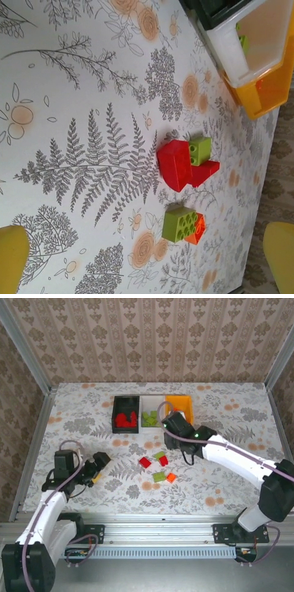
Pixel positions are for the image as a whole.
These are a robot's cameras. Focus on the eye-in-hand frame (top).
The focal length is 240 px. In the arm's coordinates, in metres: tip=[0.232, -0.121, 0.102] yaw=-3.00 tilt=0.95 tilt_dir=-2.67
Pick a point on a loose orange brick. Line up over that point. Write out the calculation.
Loose orange brick: pixel (199, 229)
Spot straight below the gripper: (28, 187)
Gap right in the image: about 0.226 m
Gap up in the image: about -0.128 m
Image right, in the arm's axes = (cos(yaw), sin(yaw)) = (cos(-3.00), sin(-3.00)) = (-0.990, -0.141)
Image up, in the arm's axes = (-sin(yaw), cos(yaw)) = (0.141, -0.990)
Move = gap right * image right + gap up * image up = 0.226 * (-0.990, -0.141) + (-0.128) * (0.141, -0.990) = (-0.242, 0.095) m
New position = tip + move = (0.232, -0.121) + (-0.242, 0.095) = (-0.010, -0.026) m
Distance to move = sqrt((-0.242)^2 + 0.095^2) = 0.260 m
Lined up already (within 0.02 m)? 0.260 >= 0.02, so no
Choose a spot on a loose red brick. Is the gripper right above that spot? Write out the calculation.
Loose red brick: pixel (175, 164)
Spot straight below the gripper: (28, 187)
Gap right in the image: about 0.139 m
Gap up in the image: about -0.012 m (measured in the arm's xy plane; from this camera angle, the point appears above the landing spot)
Image right, in the arm's axes = (cos(yaw), sin(yaw)) = (cos(-3.00), sin(-3.00)) = (-0.990, -0.141)
Image up, in the arm's axes = (-sin(yaw), cos(yaw)) = (0.141, -0.990)
Move = gap right * image right + gap up * image up = 0.139 * (-0.990, -0.141) + (-0.012) * (0.141, -0.990) = (-0.139, -0.008) m
New position = tip + move = (0.232, -0.121) + (-0.139, -0.008) = (0.093, -0.129) m
Distance to move = sqrt((-0.139)^2 + (-0.008)^2) = 0.139 m
Lined up (within 0.02 m)? 0.139 >= 0.02, so no
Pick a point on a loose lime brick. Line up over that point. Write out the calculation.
Loose lime brick: pixel (179, 222)
Spot straight below the gripper: (28, 187)
Gap right in the image: about 0.165 m
Gap up in the image: about -0.090 m
Image right, in the arm's axes = (cos(yaw), sin(yaw)) = (cos(-3.00), sin(-3.00)) = (-0.990, -0.141)
Image up, in the arm's axes = (-sin(yaw), cos(yaw)) = (0.141, -0.990)
Move = gap right * image right + gap up * image up = 0.165 * (-0.990, -0.141) + (-0.090) * (0.141, -0.990) = (-0.176, 0.066) m
New position = tip + move = (0.232, -0.121) + (-0.176, 0.066) = (0.056, -0.055) m
Distance to move = sqrt((-0.176)^2 + 0.066^2) = 0.188 m
Lined up already (within 0.02 m)? 0.188 >= 0.02, so no
